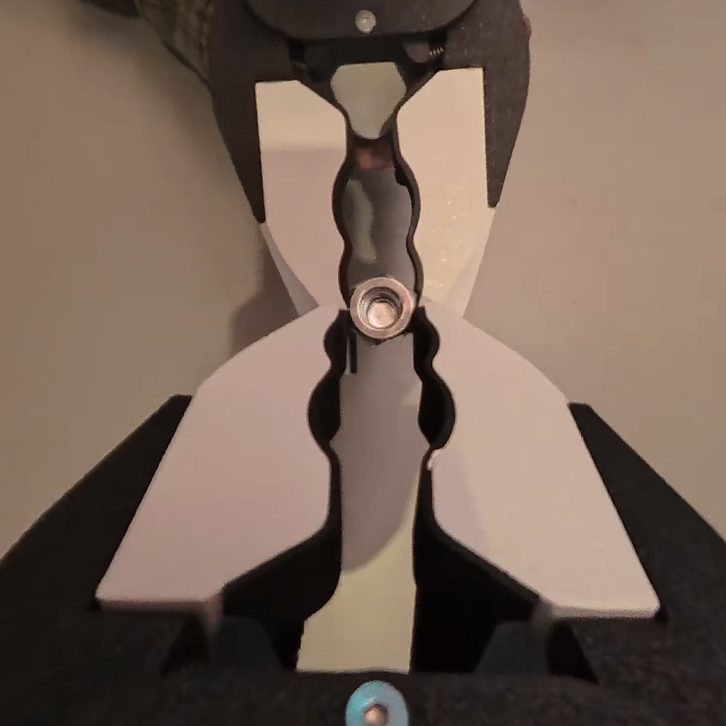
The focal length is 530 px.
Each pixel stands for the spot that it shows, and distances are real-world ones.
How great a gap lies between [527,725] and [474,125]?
15.0cm

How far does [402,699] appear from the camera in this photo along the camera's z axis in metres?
0.052

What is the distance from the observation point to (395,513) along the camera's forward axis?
28.2cm

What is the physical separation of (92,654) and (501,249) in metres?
0.271

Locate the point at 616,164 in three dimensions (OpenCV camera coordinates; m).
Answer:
(0.146, -0.115, 0.294)

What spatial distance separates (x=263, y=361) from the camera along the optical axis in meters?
0.105

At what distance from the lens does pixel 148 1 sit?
0.232 meters

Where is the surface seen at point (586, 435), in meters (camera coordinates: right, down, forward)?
(0.038, 0.011, 0.087)

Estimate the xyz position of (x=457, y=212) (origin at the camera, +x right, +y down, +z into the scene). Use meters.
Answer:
(0.030, -0.047, 0.160)

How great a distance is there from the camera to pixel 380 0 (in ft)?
0.485

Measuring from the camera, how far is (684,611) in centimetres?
6.2

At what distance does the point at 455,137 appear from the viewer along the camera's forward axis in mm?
157

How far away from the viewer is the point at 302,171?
16.1 cm

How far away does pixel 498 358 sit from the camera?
0.347 ft
